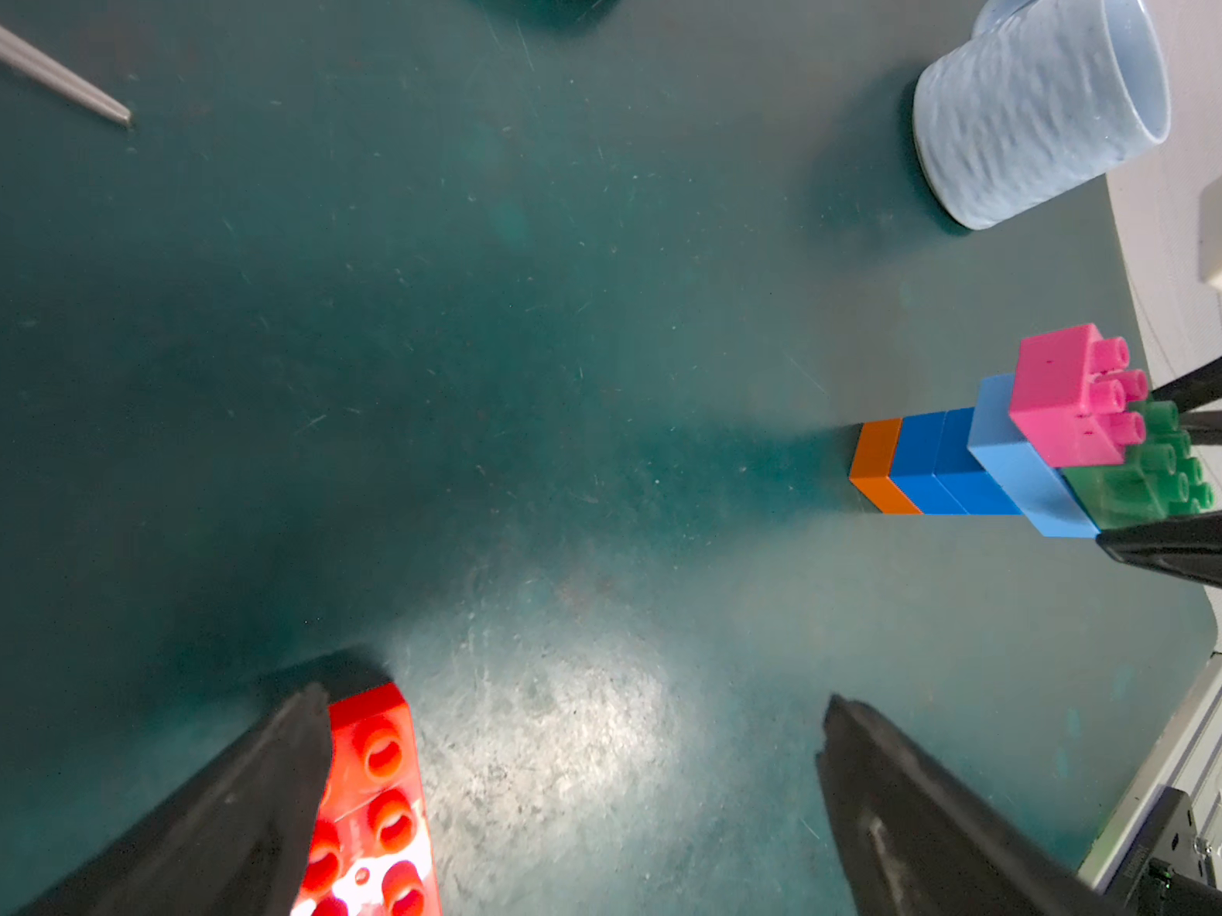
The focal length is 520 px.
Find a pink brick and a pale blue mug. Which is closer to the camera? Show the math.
Pink brick: pixel (1076, 385), depth ≈ 16.0 cm
Pale blue mug: pixel (1045, 101), depth ≈ 25.4 cm
Compare the depths: 16.0 < 25.4
Answer: pink brick
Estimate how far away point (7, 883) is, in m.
0.105
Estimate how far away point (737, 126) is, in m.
0.235
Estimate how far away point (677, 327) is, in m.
0.205
